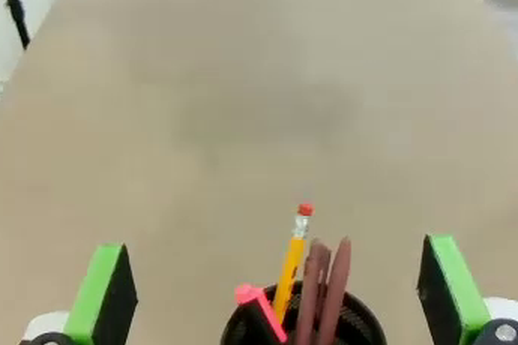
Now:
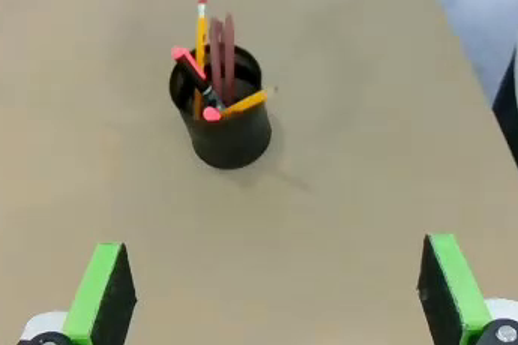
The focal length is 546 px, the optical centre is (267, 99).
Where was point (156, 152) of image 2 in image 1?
out of view
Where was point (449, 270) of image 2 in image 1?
on the gripper
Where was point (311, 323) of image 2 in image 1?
out of view
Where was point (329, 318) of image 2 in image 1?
out of view
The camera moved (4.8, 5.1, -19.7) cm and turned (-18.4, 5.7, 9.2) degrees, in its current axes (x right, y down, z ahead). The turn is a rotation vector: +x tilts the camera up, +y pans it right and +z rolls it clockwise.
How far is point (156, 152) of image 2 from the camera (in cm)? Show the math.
Match in image 1: out of view, so can't triangulate
Estimated depth ≈ 55.2 cm
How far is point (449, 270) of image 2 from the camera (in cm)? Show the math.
Match in image 1: it moves with the camera, so can't triangulate
Estimated depth ≈ 11.7 cm
